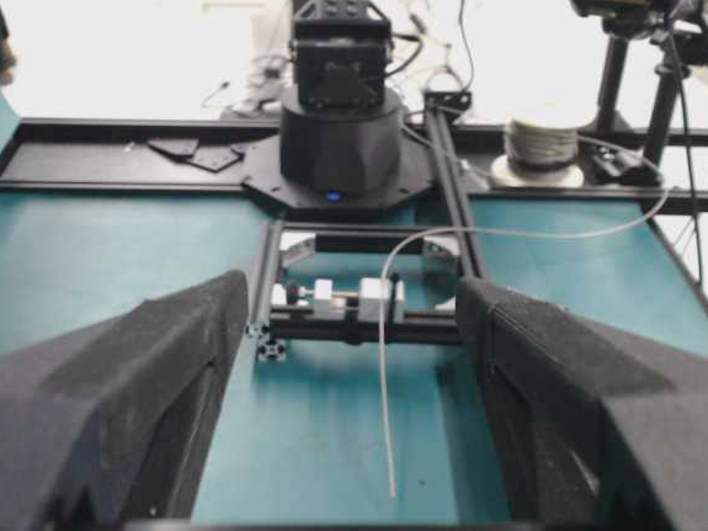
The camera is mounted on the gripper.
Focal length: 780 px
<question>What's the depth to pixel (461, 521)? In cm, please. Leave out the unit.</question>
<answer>46.9</answer>
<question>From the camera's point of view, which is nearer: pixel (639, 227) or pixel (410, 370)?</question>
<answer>pixel (410, 370)</answer>
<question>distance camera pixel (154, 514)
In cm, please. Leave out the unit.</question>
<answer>12.8</answer>
